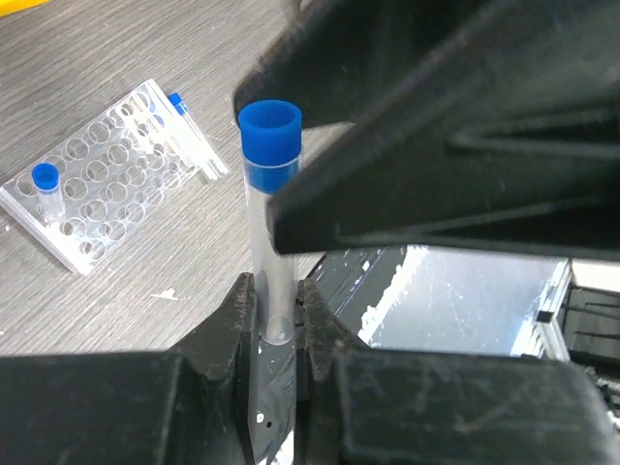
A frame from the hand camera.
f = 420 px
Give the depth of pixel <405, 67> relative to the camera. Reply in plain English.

That's 108 millimeters.

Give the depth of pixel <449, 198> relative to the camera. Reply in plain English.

That's 80 millimeters.

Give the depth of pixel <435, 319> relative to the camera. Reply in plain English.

That's 623 millimeters.

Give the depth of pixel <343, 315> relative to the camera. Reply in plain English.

That's 488 millimeters.

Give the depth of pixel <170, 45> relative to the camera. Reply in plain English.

That's 345 millimeters.

